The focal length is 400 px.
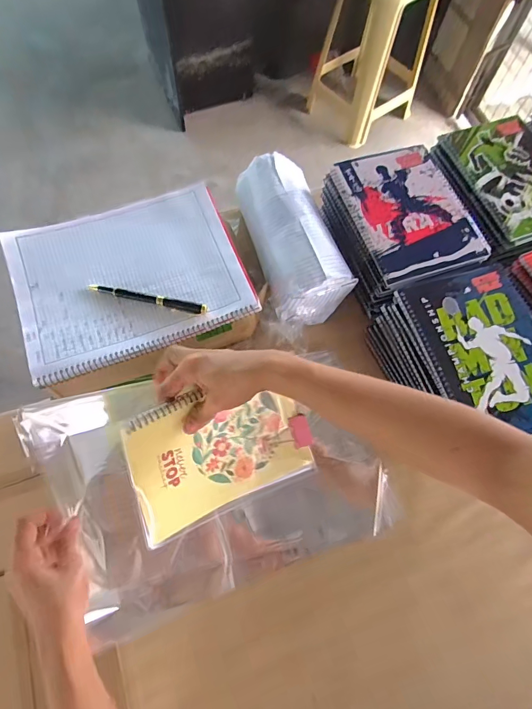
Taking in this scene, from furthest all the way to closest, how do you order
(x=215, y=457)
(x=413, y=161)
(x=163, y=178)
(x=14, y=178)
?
(x=14, y=178), (x=163, y=178), (x=413, y=161), (x=215, y=457)

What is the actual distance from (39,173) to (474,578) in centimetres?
263.1

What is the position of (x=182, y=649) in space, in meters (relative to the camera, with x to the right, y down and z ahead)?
(-0.095, 0.336, 0.459)

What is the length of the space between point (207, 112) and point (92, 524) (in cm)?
227.6

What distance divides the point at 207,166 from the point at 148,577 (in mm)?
2254

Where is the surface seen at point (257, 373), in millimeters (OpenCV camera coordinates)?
(-8, 17, 374)

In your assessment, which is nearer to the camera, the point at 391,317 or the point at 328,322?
the point at 391,317

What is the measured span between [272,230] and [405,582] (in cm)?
48.5

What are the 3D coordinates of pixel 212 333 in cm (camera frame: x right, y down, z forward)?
(-7.1, -2.8, 53.7)

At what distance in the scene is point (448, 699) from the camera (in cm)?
44.2

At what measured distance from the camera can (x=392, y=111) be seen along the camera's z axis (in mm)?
2264

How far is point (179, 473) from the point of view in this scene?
431mm

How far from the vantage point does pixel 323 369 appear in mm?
366

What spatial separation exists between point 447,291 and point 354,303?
14.2 cm

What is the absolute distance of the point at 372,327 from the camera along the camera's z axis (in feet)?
1.842

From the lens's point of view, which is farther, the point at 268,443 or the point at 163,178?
the point at 163,178

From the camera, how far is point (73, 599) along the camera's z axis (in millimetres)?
366

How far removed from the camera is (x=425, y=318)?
0.482 metres

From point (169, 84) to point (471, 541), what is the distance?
2.377 m

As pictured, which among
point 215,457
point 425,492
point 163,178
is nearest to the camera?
point 215,457

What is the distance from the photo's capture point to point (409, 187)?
22.13 inches

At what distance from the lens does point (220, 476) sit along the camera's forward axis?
1.530 ft
